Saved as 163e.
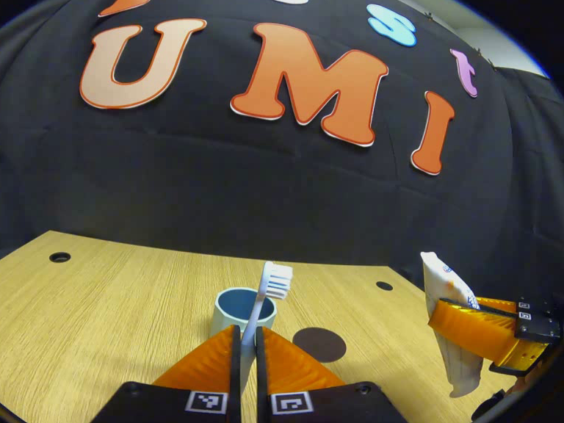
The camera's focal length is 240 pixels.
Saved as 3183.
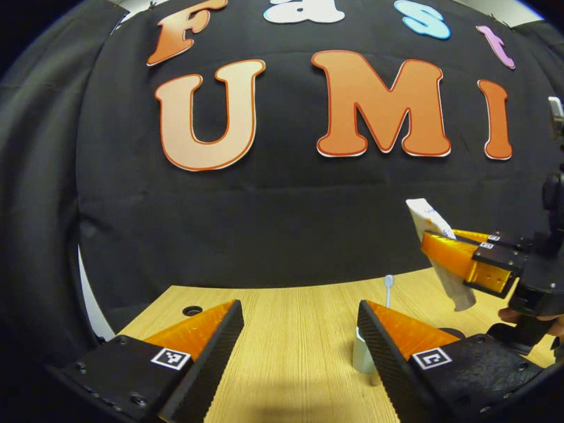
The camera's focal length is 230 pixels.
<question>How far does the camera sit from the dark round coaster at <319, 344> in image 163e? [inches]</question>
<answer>roughly 13.0in</answer>
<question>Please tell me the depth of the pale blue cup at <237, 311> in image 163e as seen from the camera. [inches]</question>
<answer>roughly 12.2in</answer>
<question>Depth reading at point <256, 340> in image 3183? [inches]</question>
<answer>roughly 15.5in</answer>
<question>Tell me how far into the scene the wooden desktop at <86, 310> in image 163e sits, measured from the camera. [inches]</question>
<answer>roughly 9.8in</answer>
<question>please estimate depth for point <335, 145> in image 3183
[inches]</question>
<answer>roughly 20.3in</answer>
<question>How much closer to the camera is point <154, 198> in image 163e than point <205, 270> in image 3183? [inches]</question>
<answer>4.7in</answer>
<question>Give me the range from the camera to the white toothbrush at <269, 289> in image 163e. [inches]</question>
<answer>roughly 5.4in</answer>
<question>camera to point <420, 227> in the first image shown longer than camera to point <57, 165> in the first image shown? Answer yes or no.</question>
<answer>yes</answer>
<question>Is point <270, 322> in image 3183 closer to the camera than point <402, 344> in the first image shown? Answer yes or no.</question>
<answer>no</answer>
